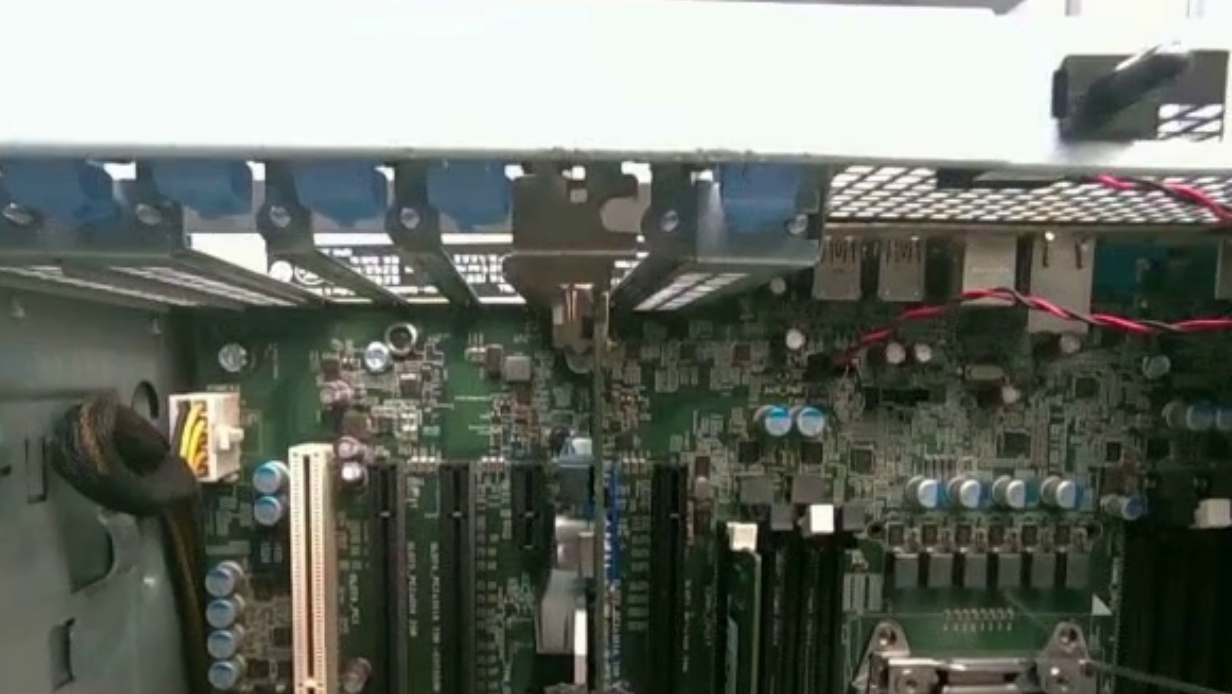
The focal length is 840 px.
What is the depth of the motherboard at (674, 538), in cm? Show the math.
Real size ≈ 27.4 cm
Edge pixels: (204, 510), (1120, 565)
Size in the image = √((1120 − 204)² + (565 − 510)²) = 918 px
Depth = focal length × real size / size in the image = 840 × 27.4 / 918 = 25.1 cm
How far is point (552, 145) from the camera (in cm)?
9.0
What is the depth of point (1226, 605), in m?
0.249
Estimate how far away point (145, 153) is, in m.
0.092
